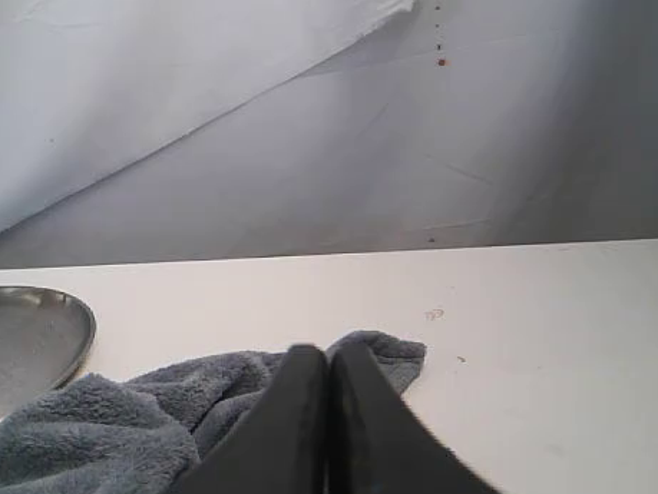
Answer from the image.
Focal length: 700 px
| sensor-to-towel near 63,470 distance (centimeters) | 31 |
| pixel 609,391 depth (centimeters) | 47 |
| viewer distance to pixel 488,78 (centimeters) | 88 |
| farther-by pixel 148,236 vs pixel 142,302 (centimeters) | 36 |
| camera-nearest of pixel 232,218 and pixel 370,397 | pixel 370,397 |
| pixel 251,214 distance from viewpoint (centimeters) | 98 |
